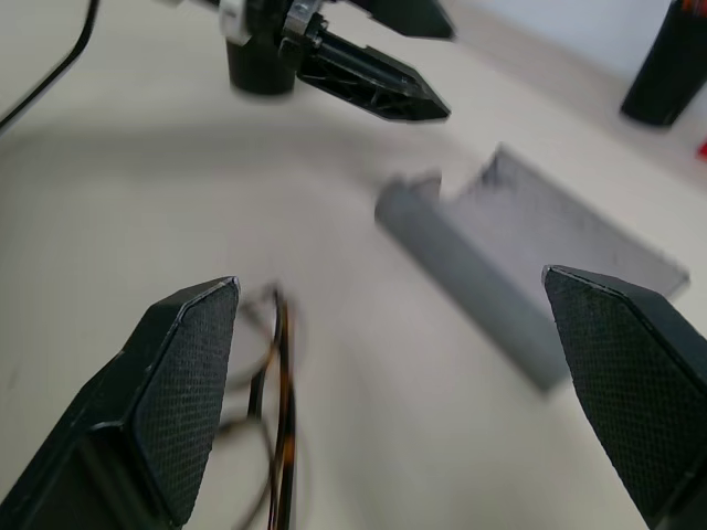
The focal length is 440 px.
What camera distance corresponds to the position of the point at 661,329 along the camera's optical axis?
0.07m

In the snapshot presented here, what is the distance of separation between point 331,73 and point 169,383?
21.7 cm

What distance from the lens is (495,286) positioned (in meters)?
0.23

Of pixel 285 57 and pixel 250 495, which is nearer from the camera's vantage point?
pixel 250 495

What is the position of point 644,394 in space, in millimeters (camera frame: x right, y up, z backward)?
(46, -20, -67)

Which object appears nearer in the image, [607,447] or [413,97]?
[607,447]

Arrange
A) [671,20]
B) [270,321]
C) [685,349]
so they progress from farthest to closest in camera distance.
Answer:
[671,20]
[270,321]
[685,349]

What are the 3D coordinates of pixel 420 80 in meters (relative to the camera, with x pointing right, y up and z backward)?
(0.042, 0.106, -0.250)

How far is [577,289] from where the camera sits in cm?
8.8

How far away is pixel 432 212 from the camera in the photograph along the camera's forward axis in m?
0.25

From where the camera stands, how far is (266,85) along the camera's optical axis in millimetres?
383

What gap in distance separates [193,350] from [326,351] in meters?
0.15

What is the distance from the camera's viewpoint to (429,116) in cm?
26.7

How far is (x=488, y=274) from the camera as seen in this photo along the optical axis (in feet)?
0.77

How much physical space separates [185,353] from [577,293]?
0.249 feet

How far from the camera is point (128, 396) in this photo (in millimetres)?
58

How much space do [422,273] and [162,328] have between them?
0.698 feet

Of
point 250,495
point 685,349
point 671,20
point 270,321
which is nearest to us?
point 685,349

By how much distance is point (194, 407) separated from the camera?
0.241ft

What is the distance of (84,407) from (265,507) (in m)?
0.13

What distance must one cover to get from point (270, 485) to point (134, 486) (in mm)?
123

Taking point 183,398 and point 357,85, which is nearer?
point 183,398

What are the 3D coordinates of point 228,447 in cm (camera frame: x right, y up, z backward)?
(-4.9, -7.6, -17.8)
